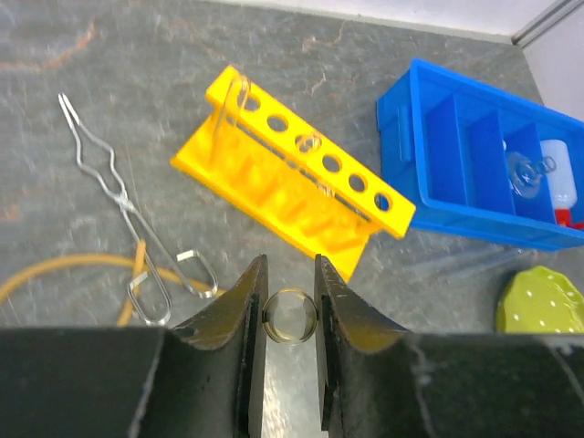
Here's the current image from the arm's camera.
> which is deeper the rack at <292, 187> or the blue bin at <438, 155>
blue bin
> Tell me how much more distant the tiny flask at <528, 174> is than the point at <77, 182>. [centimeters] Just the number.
16.0
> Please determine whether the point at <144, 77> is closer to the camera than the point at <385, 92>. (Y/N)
Y
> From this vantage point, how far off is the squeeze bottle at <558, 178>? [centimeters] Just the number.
53.7
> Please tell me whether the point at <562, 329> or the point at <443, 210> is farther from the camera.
point at <562, 329>
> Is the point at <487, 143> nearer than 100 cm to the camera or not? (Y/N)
Y
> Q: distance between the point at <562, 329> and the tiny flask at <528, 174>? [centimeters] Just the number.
23.3
